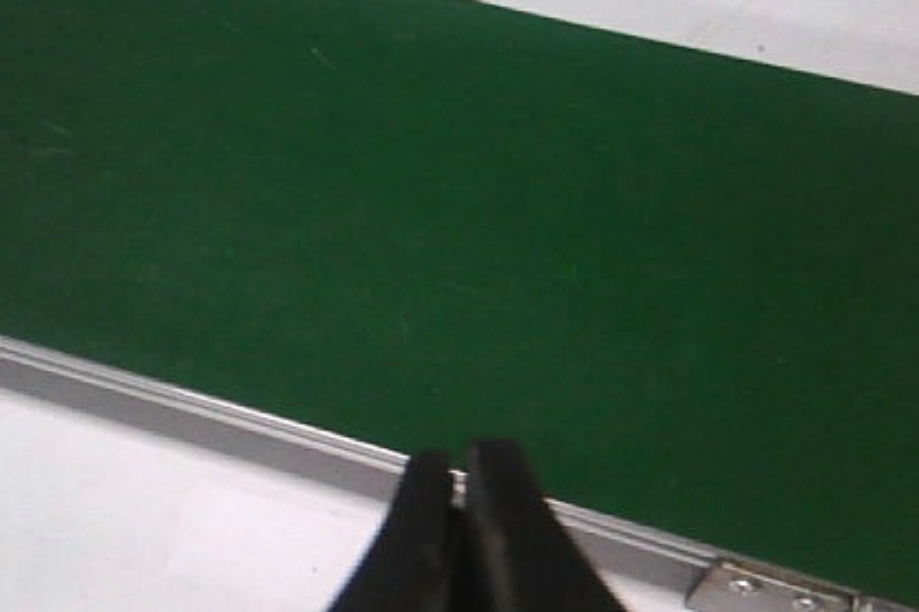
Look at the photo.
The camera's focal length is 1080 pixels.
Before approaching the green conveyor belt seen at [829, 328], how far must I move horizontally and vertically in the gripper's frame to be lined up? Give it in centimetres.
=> 9.8 centimetres to the right, then 5.3 centimetres down.
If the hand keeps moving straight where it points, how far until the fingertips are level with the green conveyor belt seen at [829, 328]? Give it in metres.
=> 0.161 metres.
